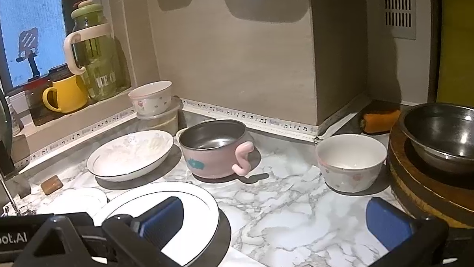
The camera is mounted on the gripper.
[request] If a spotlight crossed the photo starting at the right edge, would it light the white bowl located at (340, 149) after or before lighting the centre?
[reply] Before.
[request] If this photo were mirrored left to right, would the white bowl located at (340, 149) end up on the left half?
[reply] Yes.
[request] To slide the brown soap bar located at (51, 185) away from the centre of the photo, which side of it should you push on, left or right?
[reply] Right.
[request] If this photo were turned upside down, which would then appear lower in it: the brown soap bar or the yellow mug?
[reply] The yellow mug.
